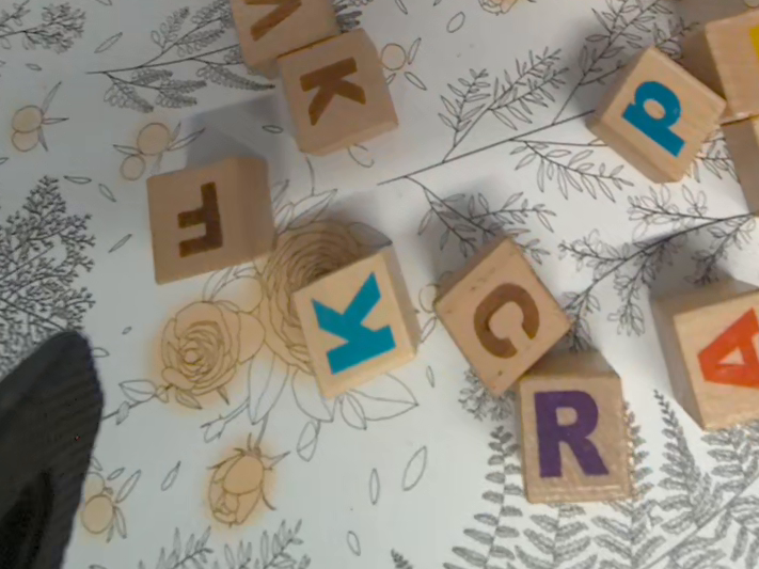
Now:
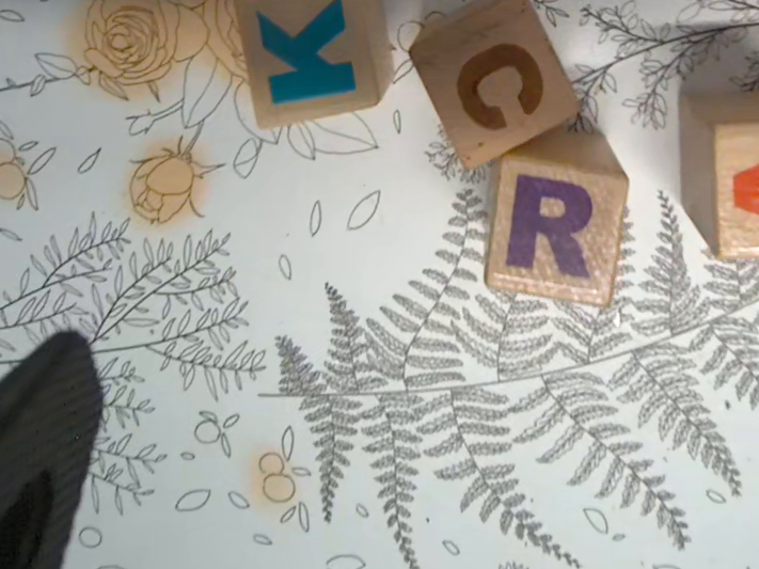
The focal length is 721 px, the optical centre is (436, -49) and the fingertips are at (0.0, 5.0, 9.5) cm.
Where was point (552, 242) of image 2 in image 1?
[573, 448]
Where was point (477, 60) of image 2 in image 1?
[485, 301]
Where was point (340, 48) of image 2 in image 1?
[378, 315]
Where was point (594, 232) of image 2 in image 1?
[603, 430]
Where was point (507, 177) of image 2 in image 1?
[525, 397]
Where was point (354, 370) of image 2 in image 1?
out of view
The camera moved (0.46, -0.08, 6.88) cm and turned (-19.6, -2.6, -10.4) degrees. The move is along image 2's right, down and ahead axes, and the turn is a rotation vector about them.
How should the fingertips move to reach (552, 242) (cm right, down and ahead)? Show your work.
Match in image 1: (573, 448)
Lens distortion: small, but non-square pixels can throw off triangulation
Depth ≈ 16.3 cm
Right of the camera ≈ 2.6 cm
Down from the camera ≈ 6.2 cm
From the fingertips = (right, down, depth) − fingertips = (2.6, 6.2, 16.3) − (0.0, 5.0, 9.5) = (2.6, 1.2, 6.8) cm
Is that point where the fingertips would close? no
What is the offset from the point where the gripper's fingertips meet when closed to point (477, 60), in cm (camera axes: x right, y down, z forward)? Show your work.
Match in image 1: (485, 301)
Lens distortion: small, but non-square pixels can throw off triangulation
Depth ≈ 16.2 cm
Right of the camera ≈ 0.9 cm
Down from the camera ≈ 2.3 cm
From the fingertips = (right, down, depth) − fingertips = (0.9, 2.3, 16.2) − (0.0, 5.0, 9.5) = (0.9, -2.7, 6.7) cm
Is that point where the fingertips would close? no
